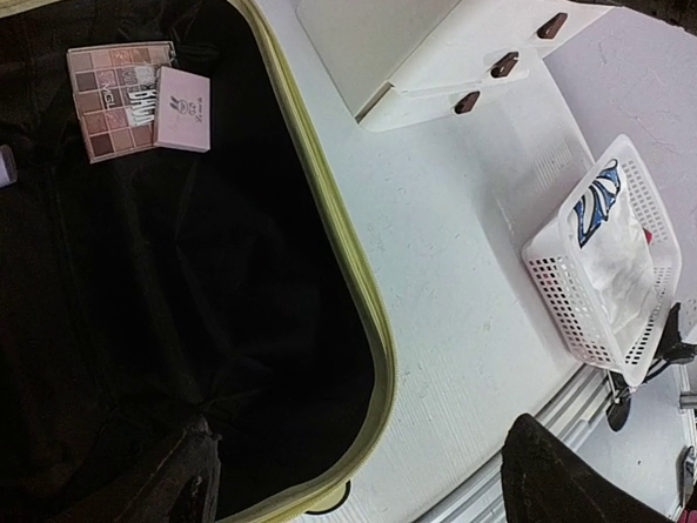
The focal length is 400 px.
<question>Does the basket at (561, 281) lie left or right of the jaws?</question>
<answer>Right.</answer>
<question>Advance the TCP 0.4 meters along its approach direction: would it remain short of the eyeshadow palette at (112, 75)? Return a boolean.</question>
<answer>False</answer>
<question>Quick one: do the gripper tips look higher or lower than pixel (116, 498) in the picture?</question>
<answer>Higher.</answer>
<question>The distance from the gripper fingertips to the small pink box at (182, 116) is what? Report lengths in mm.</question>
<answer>About 310 millimeters.</answer>
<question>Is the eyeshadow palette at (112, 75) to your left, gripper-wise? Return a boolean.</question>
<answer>True</answer>
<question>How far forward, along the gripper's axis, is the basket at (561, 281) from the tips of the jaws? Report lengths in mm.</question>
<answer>About 318 millimeters.</answer>
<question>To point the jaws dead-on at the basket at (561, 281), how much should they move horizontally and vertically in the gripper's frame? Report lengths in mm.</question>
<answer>Right by 239 millimeters / down by 155 millimeters.</answer>
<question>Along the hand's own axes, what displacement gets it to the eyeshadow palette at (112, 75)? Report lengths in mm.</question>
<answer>Left by 212 millimeters / up by 91 millimeters / forward by 243 millimeters.</answer>
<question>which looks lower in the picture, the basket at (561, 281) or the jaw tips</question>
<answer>The jaw tips.</answer>
